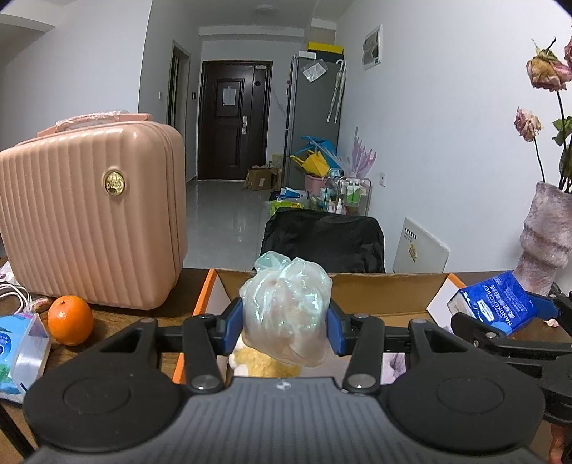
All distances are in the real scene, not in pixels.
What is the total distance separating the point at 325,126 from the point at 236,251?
1600 mm

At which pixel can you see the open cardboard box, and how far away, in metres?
(386, 285), 0.327 metres

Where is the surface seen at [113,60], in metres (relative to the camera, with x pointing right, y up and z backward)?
(-1.611, 1.685, -1.705)

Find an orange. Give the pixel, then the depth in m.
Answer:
(70,319), 0.218 m

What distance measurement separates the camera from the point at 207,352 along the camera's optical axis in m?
0.075

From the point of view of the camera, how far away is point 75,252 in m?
0.253

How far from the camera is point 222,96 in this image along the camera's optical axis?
12.830 feet

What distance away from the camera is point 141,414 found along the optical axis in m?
0.042

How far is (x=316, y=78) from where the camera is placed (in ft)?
7.867

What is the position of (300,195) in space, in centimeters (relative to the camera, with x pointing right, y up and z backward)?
(16.0, 45.0, -272.2)

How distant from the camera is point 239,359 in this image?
0.204 m

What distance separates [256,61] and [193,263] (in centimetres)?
355.9

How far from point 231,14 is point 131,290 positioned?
4128 mm

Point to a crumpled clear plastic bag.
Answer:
(286, 306)

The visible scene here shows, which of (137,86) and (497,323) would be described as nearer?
(497,323)

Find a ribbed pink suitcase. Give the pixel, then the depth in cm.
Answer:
[93,213], 23.9 cm

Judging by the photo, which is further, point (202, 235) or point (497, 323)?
point (202, 235)

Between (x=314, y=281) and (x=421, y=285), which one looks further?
(x=421, y=285)

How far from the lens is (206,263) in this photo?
6.572ft

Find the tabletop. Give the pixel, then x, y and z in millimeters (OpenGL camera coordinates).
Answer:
(117, 317), at (-221, -105, -293)

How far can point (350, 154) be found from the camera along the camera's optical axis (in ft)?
7.601

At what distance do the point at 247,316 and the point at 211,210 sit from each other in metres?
3.095
